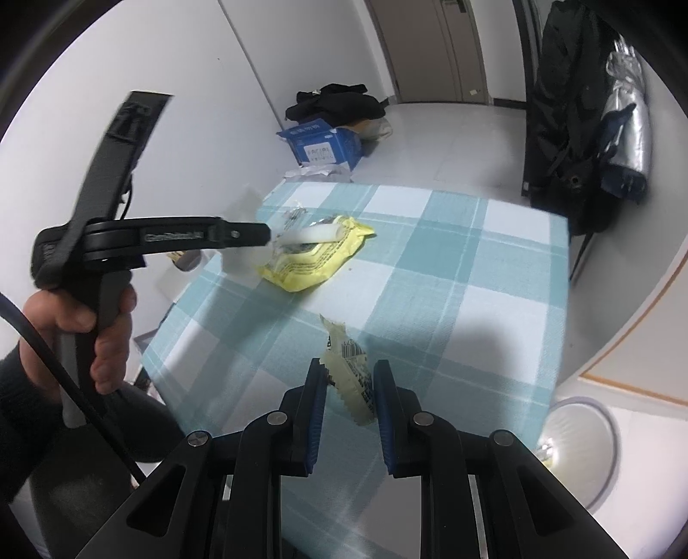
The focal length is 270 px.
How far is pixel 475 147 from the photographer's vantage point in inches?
43.60

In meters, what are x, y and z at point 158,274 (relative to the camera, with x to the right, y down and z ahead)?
(-0.726, -0.087, 0.806)

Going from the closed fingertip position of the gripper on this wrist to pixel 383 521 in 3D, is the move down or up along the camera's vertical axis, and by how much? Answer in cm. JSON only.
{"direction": "down", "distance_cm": 10.9}

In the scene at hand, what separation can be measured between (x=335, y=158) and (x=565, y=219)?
118.9cm

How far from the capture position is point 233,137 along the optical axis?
0.902m

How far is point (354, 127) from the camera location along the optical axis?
3.509 feet

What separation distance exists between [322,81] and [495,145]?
107.9 cm

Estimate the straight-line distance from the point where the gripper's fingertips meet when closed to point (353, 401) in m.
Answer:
0.028

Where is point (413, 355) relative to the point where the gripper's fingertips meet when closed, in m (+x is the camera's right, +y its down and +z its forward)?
(0.046, 0.006, 0.061)

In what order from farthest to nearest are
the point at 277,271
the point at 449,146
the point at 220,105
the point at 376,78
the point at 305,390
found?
the point at 376,78
the point at 449,146
the point at 220,105
the point at 277,271
the point at 305,390

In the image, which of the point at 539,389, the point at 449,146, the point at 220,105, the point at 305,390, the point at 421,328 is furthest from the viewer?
the point at 449,146

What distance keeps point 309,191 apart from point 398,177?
86.6 centimetres

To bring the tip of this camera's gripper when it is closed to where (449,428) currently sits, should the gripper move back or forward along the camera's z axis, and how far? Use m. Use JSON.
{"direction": "back", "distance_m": 0.059}

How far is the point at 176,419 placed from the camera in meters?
0.215

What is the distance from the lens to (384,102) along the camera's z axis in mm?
1837

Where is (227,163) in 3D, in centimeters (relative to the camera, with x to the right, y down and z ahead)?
(-52.1, -56.8, 92.7)

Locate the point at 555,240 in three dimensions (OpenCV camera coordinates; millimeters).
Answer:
(201, -56, 199)

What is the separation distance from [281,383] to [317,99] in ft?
3.923

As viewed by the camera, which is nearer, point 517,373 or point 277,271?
point 517,373

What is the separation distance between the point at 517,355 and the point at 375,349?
0.360ft

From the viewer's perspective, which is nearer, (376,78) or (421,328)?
(421,328)

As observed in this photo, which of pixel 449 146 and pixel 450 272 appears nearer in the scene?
pixel 450 272

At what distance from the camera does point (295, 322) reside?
9.55 inches

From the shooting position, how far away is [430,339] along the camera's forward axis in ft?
0.635

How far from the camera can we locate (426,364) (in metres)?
0.182

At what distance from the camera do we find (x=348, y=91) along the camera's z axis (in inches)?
39.37

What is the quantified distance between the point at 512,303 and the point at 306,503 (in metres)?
0.218
